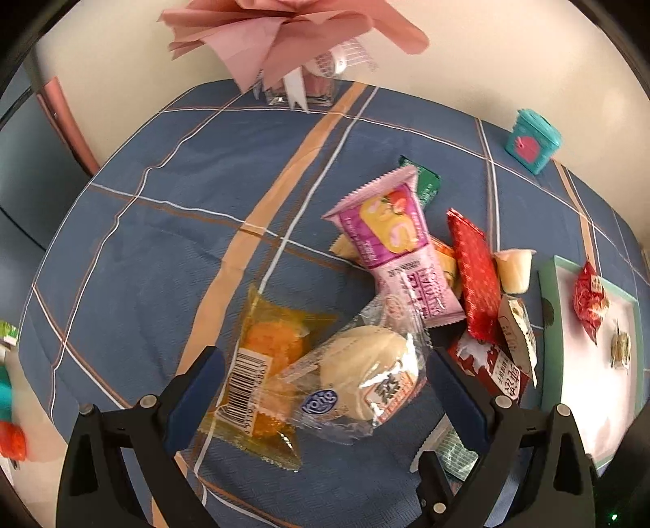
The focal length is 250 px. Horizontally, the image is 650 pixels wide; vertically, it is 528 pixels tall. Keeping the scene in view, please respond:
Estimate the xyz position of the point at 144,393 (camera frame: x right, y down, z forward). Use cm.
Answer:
(-14.8, 9.5, 15.1)

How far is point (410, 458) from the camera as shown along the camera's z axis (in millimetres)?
134

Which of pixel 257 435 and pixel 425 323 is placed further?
pixel 425 323

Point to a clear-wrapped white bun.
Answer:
(366,374)

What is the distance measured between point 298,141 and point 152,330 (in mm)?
261

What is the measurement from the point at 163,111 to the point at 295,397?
0.604m

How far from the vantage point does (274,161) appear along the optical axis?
0.255 metres

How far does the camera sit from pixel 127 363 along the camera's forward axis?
160mm

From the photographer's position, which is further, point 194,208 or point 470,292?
point 194,208

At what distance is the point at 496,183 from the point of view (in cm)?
24.4

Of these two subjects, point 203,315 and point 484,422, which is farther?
point 203,315

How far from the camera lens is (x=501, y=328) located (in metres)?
0.140

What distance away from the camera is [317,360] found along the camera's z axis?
4.69 inches

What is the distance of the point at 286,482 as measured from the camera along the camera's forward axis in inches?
5.03

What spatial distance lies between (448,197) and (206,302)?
9.99 inches

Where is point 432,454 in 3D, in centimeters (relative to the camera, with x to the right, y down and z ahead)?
(6.5, 10.5, 11.0)

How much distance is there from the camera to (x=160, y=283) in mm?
192

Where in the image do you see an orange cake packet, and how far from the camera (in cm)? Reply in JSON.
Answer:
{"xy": [264, 366], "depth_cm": 12.5}

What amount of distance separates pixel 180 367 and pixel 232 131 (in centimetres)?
30.7
